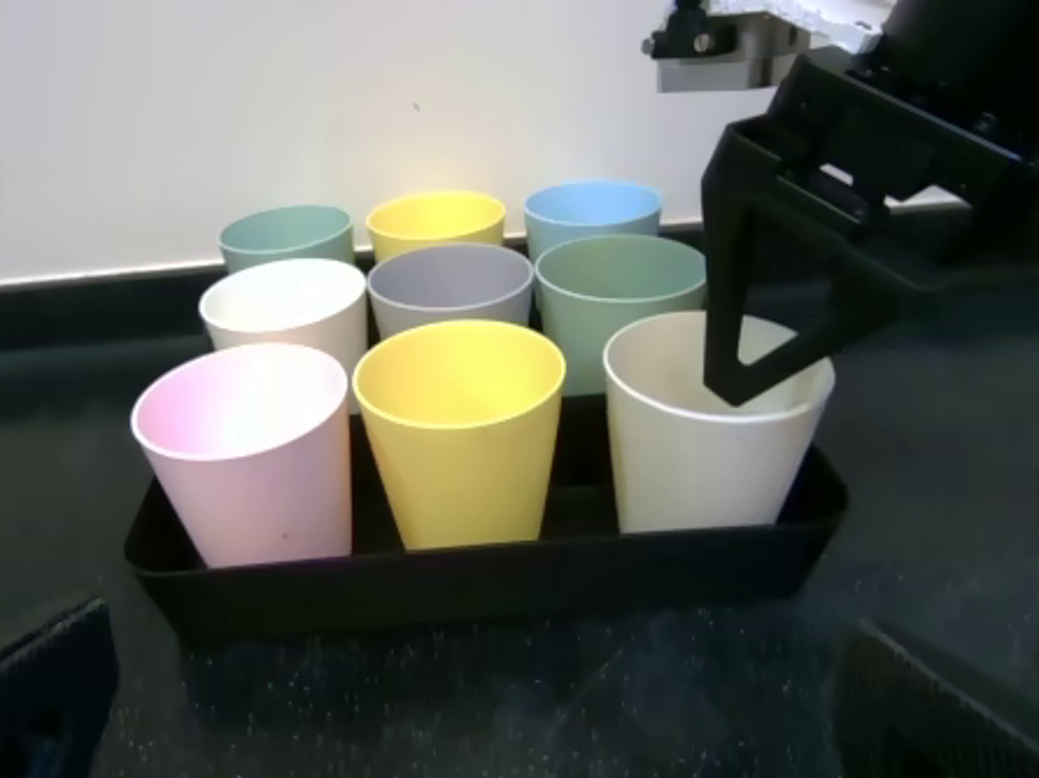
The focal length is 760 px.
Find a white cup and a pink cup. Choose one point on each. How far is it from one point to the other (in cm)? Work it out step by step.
White cup: pixel (707, 455), depth ≈ 24.3 cm
Pink cup: pixel (241, 415), depth ≈ 29.4 cm
Offset in the image plane ≈ 16.3 cm
Depth offset = 29.4 - 24.3 = 5.1 cm
Straight-line distance = √(offset in the image plane² + depth offset²) = √(16.3² + 5.1²) = 17.1 cm
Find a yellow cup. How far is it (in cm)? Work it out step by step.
Position in the image: (457, 383)
Opposite edges: (455, 323), (472, 544)
Span in the image = √((472 - 455)² + (544 - 323)²) = 222 px
Real span ≈ 8.4 cm
Distance from the camera = focal length × real span / span in the image = 760 × 8.4 / 222 = 28.8 cm
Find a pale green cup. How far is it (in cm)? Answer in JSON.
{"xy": [623, 278], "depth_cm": 36.0}
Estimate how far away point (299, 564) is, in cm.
25.8
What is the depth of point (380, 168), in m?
0.457
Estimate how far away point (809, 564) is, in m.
0.266
